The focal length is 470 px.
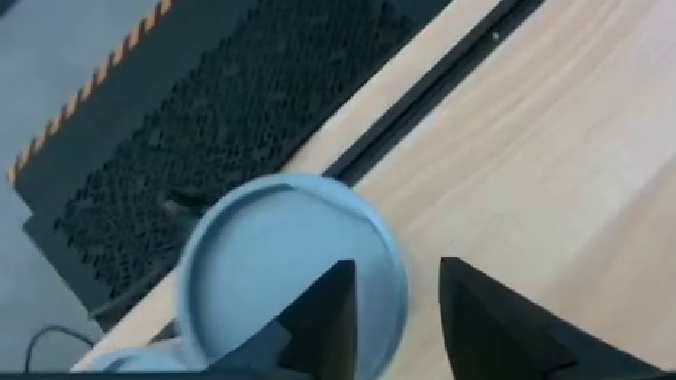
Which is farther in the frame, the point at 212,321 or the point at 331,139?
the point at 331,139

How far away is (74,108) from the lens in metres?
1.297

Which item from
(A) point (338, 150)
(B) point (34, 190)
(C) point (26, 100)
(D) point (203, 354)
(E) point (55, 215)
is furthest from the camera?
(C) point (26, 100)

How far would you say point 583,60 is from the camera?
0.667ft

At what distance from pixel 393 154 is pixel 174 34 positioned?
1.215 metres

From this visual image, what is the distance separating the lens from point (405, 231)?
8.05 inches

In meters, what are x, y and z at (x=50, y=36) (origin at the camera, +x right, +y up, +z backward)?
(-0.851, 0.453, -1.412)

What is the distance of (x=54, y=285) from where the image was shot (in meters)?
1.263

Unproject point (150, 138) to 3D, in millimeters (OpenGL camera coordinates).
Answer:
(-239, 65, -605)

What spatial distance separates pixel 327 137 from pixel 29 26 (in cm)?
156.0

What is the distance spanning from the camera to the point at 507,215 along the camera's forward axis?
198 mm

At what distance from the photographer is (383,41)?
56.5 cm

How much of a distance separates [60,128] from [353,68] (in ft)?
3.474

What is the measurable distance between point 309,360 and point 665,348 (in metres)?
0.181

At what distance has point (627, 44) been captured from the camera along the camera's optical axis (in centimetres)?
20.1

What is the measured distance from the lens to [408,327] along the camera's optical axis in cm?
19.6

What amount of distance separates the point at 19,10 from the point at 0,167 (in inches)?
19.18

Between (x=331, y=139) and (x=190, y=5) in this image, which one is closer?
(x=331, y=139)

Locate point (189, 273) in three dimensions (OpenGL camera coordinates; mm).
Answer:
(-41, -23, -131)

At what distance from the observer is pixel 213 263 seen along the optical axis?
133 mm

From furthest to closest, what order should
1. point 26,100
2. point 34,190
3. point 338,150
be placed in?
1. point 26,100
2. point 34,190
3. point 338,150

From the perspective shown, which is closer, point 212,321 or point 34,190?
point 212,321

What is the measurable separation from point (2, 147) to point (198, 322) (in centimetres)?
156.6
